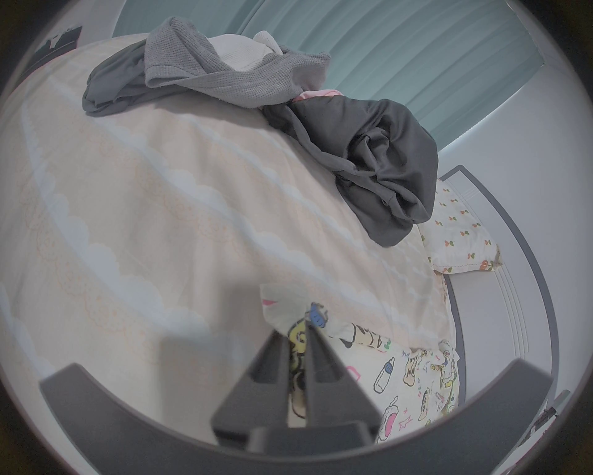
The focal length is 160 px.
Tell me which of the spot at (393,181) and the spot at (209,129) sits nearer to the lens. The spot at (209,129)
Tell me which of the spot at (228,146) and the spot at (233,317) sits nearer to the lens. The spot at (233,317)
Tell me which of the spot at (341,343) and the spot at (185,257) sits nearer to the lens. The spot at (185,257)
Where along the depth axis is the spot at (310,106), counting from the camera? 17.9 cm
